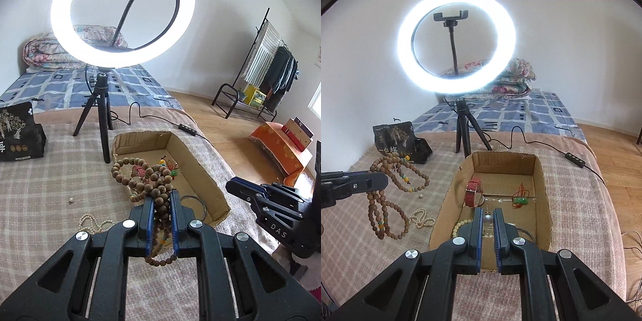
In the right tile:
Looking through the camera, the beige checked blanket @ x=360, y=222 is about 29 centimeters away.
The Euclidean distance from the spot at x=574, y=88 to the beige checked blanket @ x=360, y=222 measures 185 centimeters.
Going straight from the spot at x=397, y=217 to the spot at x=583, y=148 covers 62 centimeters.
Looking through the camera, the spot at x=469, y=47 is about 126 centimeters away.
From where the picture was taken, the spot at x=443, y=167 is about 44 centimeters away.
The depth of the spot at x=560, y=110 minus the depth of the spot at x=397, y=217 comes out to 55 centimeters.
The depth at the spot at x=451, y=64 is 130 centimeters.
